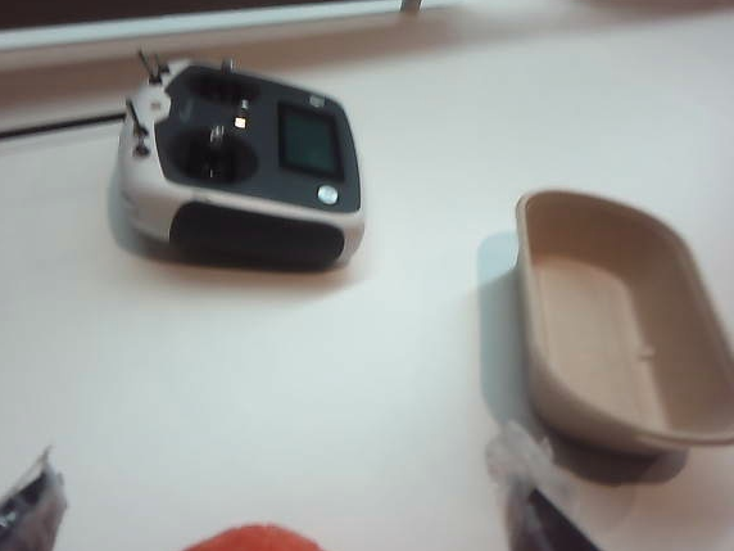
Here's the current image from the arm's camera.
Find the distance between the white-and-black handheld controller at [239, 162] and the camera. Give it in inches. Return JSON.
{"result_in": 14}
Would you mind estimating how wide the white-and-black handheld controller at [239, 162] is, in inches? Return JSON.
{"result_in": 6}
